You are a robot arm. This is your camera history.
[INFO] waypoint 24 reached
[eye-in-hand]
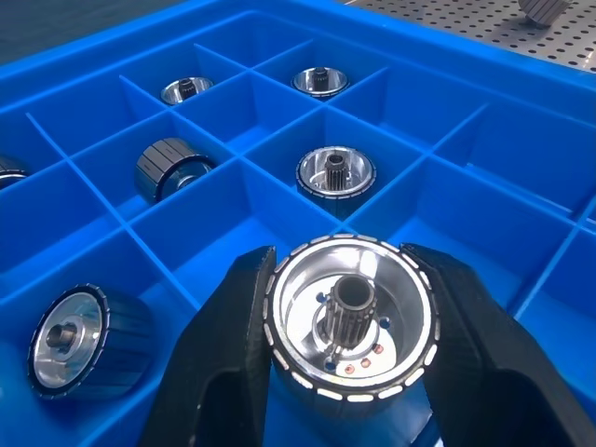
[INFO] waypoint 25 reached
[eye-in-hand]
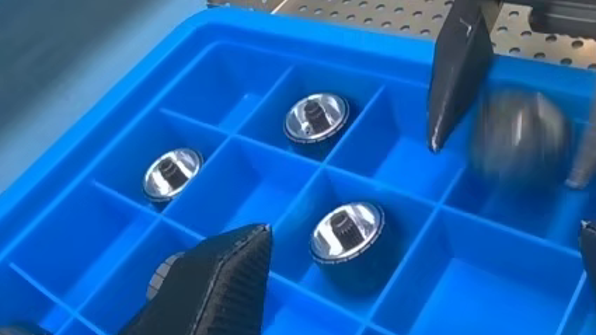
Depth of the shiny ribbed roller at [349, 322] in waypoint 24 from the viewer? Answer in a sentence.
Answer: The distance between the camera and the shiny ribbed roller at [349, 322] in waypoint 24 comes out to 77 mm.
